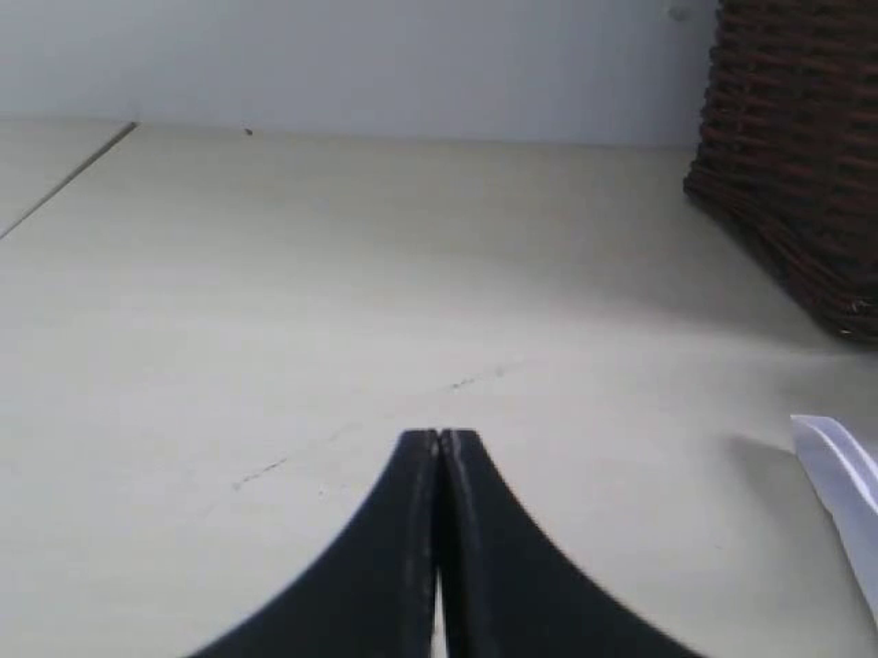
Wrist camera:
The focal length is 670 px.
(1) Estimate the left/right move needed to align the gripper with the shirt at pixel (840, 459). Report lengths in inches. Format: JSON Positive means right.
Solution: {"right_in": 7.4}
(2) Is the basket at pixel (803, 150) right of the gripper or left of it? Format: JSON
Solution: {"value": "right"}
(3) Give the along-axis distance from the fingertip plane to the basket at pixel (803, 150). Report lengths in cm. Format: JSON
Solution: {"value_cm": 33.0}
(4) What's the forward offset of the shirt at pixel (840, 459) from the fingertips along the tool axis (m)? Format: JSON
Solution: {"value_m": 0.174}
